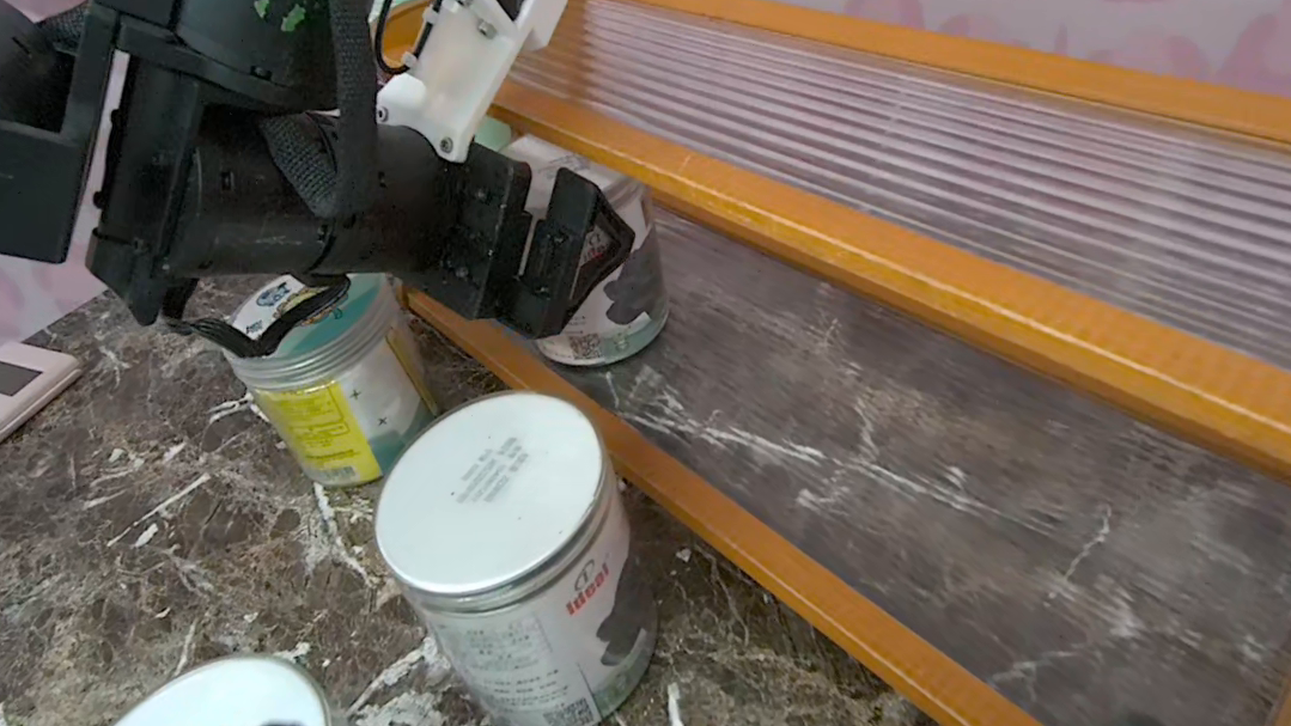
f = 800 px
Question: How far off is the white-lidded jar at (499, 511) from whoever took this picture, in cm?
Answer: 27.9

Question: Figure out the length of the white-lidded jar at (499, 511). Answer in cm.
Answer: 12.6

